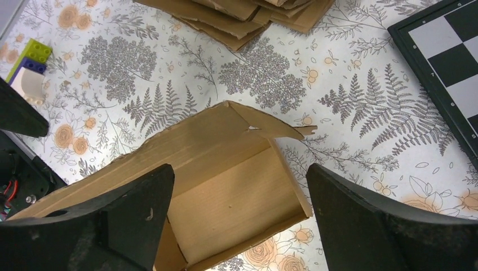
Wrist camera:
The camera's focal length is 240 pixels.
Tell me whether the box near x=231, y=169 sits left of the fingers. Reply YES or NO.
YES
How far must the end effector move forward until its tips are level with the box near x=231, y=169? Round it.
About 3 inches.
